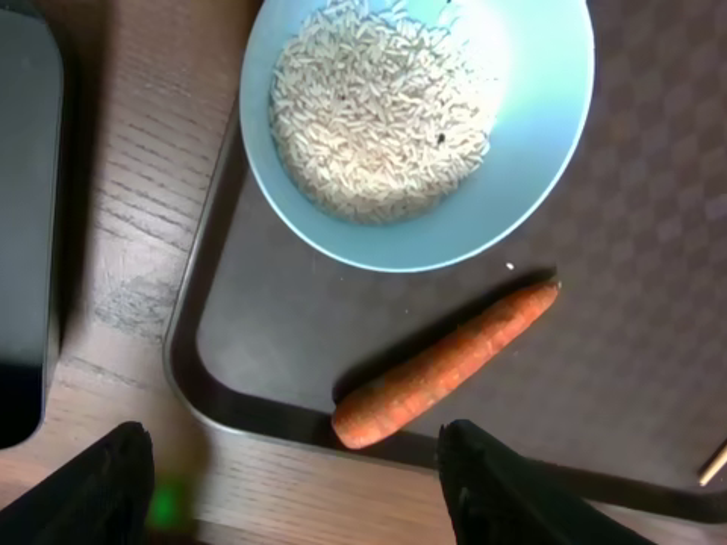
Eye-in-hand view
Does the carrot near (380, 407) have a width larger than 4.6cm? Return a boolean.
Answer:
false
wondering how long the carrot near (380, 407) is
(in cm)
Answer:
12.6cm
